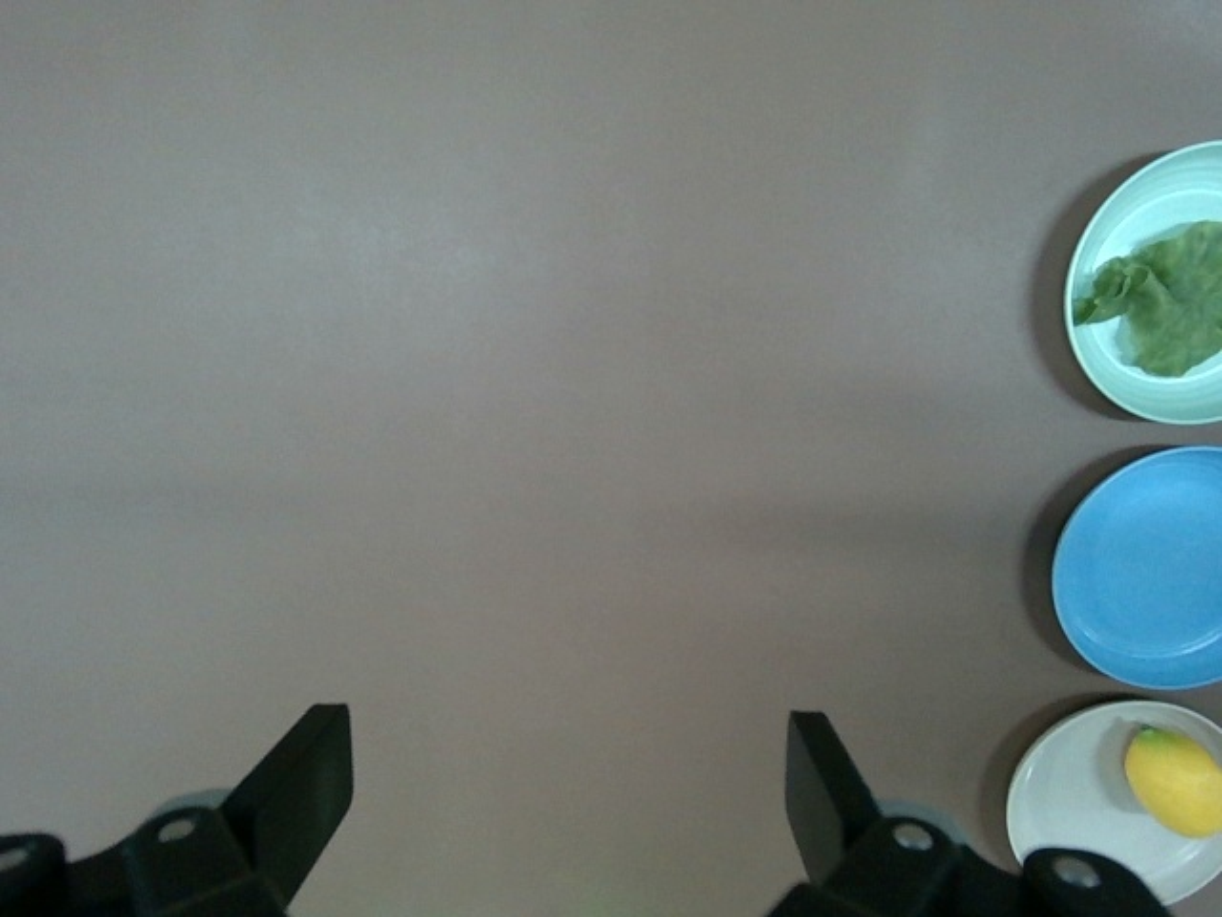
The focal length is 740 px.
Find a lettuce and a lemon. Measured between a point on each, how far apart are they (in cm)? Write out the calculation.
Lettuce: pixel (1165, 306), depth ≈ 53.0 cm
Lemon: pixel (1173, 780), depth ≈ 55.5 cm
Difference in the image plane ≈ 35.4 cm
Depth difference = 55.5 - 53.0 = 2.5 cm
Distance = √(difference in the image plane² + depth difference²) = √(35.4² + 2.5²) = 35.5 cm
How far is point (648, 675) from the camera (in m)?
0.626
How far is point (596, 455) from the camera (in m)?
0.590
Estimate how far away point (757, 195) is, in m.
0.548
